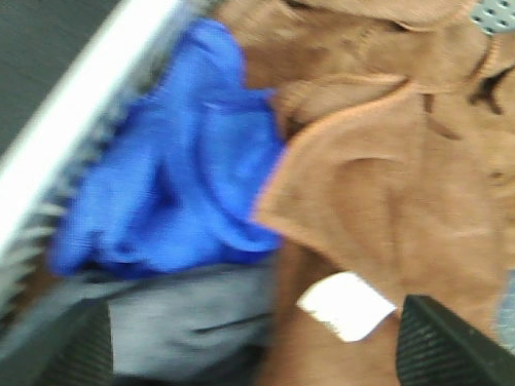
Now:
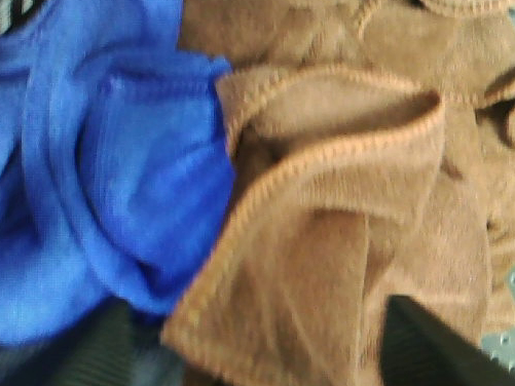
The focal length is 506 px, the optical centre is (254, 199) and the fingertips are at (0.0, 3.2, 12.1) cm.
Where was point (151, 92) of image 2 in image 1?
[230, 109]
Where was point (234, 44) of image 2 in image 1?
[278, 79]
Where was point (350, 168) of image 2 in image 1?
[358, 129]
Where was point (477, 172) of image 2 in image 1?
[476, 136]
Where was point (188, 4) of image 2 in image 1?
[246, 62]
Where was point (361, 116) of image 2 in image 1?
[361, 100]
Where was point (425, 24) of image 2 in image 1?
[412, 41]
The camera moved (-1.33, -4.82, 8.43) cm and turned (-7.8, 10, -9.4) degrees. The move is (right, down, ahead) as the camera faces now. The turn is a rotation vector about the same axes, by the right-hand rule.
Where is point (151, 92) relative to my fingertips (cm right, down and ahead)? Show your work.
In image 1: (230, 109)
Lens distortion: small
Without the rotation = (230, 109) rotated by (7.8, -10, 9.4) degrees = (160, 23)
Shift in y = 23 - 92 = -69 px
Pixels from centre = 23 - 199 = -176 px
Depth = (focal length * move down - pixels from centre * move ahead) / shift = (506 * (-4.82) - (-176) * 8.43) / (-69) = (-2438.92 - (-1483.68)) / (-69) = -955.24 / (-69) = 13.8 cm
Right of the camera = (x - centre x) * depth / focal length = (151 - 254) * 13.8 / 506 = -2.8 cm
Down from the camera = (y - centre y) * depth / focal length = (92 - 199) * 13.8 / 506 = -2.9 cm
From the fingertips = (right, down, depth) - fingertips = (-2.8, -2.9, 13.8) - (0.0, 3.2, 12.1) = (-2.8, -6.1, 1.7) cm
Between the fingers? no
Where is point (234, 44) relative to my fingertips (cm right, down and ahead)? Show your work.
In image 1: (278, 79)
Lens distortion: small
Without the rotation = (278, 79) rotated by (7.8, -10, 9.4) degrees = (215, 1)
Shift in y = 1 - 44 = -43 px
Pixels from centre = 1 - 199 = -198 px
Depth = (focal length * move down - pixels from centre * move ahead) / shift = (506 * (-4.82) - (-198) * 8.43) / (-43) = (-2438.92 - (-1669.14)) / (-43) = -769.78 / (-43) = 17.9 cm
Right of the camera = (x - centre x) * depth / focal length = (234 - 254) * 17.9 / 506 = -0.7 cm
Down from the camera = (y - centre y) * depth / focal length = (44 - 199) * 17.9 / 506 = -5.5 cm
From the fingertips = (right, down, depth) - fingertips = (-0.7, -5.5, 17.9) - (0.0, 3.2, 12.1) = (-0.7, -8.7, 5.8) cm
Between the fingers? no
